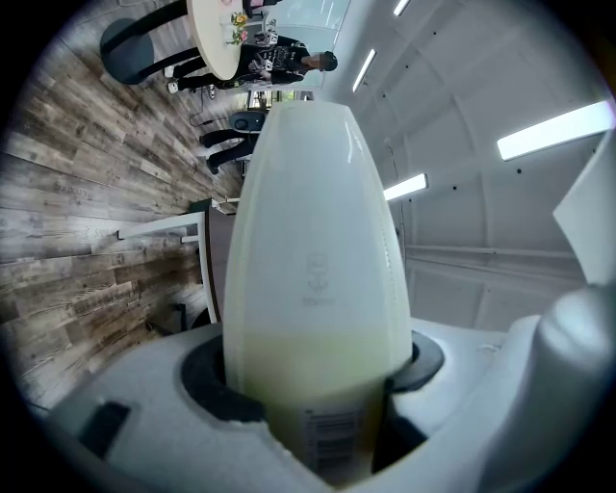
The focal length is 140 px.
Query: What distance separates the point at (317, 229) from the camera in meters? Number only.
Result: 0.08
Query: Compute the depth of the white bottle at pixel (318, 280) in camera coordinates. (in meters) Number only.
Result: 0.07
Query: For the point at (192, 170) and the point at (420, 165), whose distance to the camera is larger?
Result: point at (420, 165)
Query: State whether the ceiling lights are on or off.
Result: on
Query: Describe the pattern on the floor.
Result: grey-brown wood planks
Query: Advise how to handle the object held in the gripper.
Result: Grip it firmly but gently around its sides so that it doesn't slip or get squashed.
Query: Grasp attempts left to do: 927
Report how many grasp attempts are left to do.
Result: 927 grasp attempts
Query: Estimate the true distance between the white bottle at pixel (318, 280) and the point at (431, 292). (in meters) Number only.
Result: 3.34
